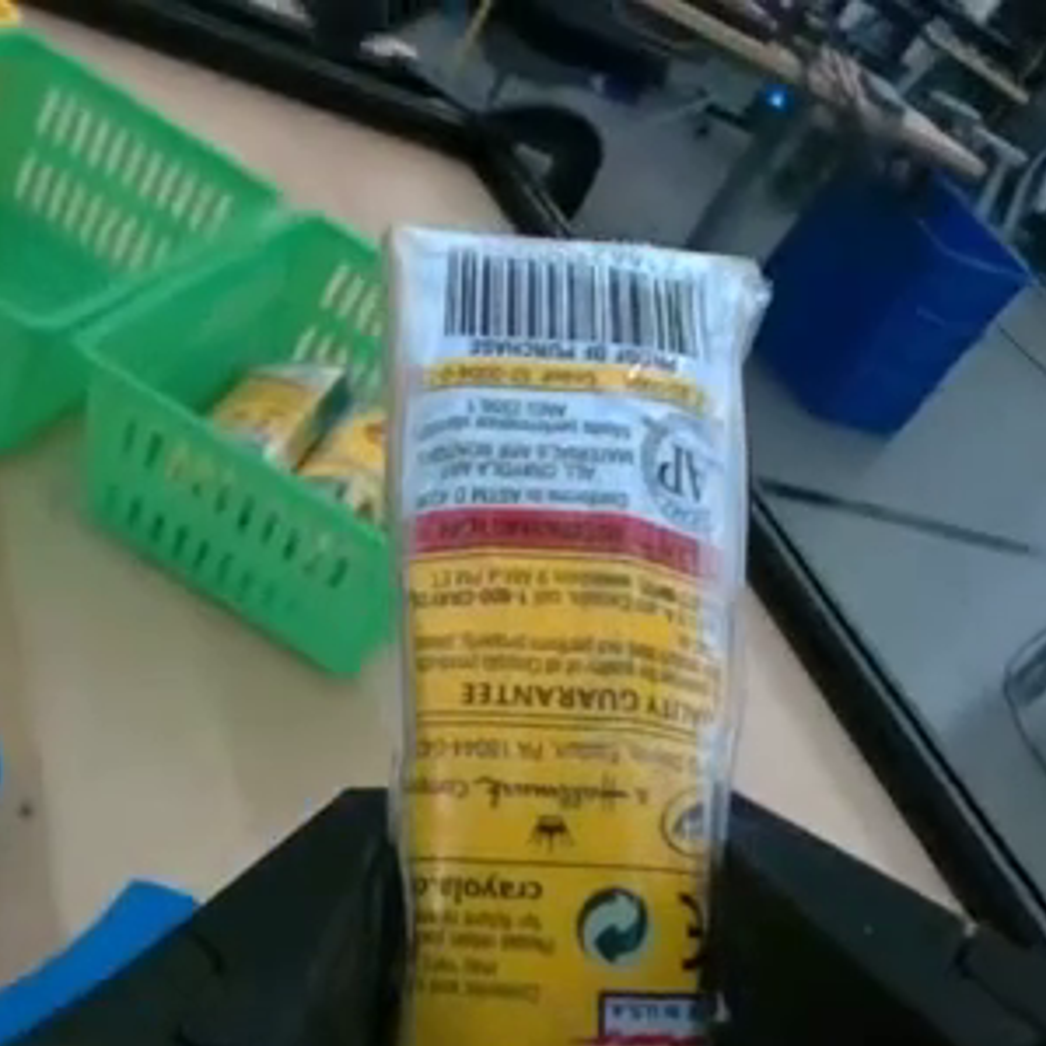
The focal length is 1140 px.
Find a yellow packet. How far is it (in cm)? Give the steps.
Position in the image: (550, 666)
Opposite edges: (403, 732), (725, 748)
Span in pixels = √((725 - 403)² + (748 - 732)²) = 322 px
True span ≈ 2.6 cm
Distance = focal length × true span / span in pixels = 1140 × 2.6 / 322 = 9.2 cm
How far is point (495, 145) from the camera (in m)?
0.685
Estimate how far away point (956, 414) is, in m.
3.827
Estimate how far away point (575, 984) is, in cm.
8.6
